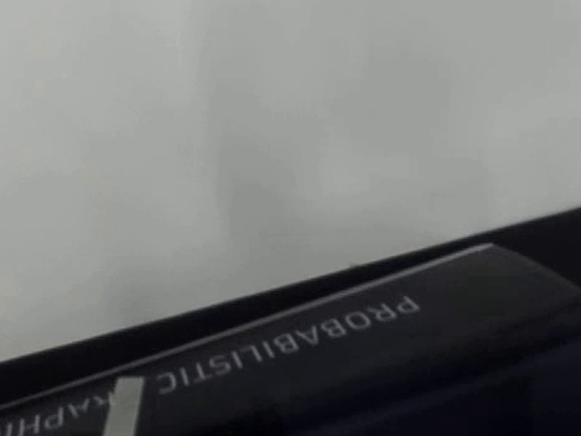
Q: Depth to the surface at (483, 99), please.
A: 8.3 inches
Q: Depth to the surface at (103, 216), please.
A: 7.6 inches
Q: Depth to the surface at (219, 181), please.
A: 7.8 inches
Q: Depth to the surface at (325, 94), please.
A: 7.9 inches
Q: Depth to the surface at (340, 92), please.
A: 8.0 inches
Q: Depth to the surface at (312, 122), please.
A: 8.0 inches
